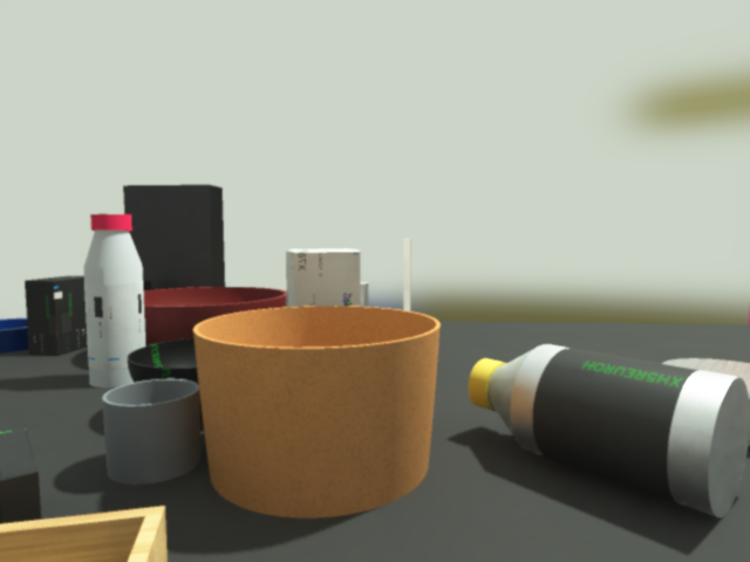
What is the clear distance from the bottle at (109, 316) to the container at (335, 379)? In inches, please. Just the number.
6.3
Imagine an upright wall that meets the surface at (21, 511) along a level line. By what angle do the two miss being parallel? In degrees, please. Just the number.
0
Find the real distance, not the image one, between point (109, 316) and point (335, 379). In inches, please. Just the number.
11.0
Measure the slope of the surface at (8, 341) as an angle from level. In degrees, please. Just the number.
90
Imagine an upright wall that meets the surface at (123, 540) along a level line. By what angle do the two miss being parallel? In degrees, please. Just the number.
0
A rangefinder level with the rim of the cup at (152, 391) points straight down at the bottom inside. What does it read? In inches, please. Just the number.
1.5
